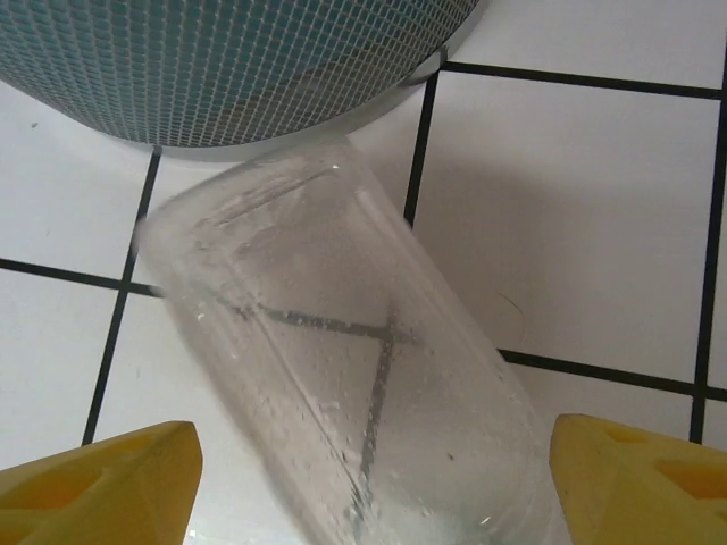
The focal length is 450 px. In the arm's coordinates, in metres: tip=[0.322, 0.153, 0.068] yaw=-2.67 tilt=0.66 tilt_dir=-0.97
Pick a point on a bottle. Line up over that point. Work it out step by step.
Bottle: at (387, 419)
Spot straight below the gripper: (389, 413)
Gap right in the image: about -0.001 m
Gap up in the image: about -0.002 m
Image right, in the arm's axes = (cos(yaw), sin(yaw)) = (cos(-2.67), sin(-2.67)) = (-0.891, -0.454)
Image up, in the arm's axes = (-sin(yaw), cos(yaw)) = (0.454, -0.891)
Move = gap right * image right + gap up * image up = -0.001 * (-0.891, -0.454) + (-0.002) * (0.454, -0.891) = (0.000, 0.002) m
Goal = tip + move = (0.322, 0.153) + (0.000, 0.002) = (0.322, 0.155) m
Distance to move = sqrt(0.000^2 + 0.002^2) = 0.002 m
Lined up to begin with (within 0.02 m)? 0.002 < 0.02, so yes
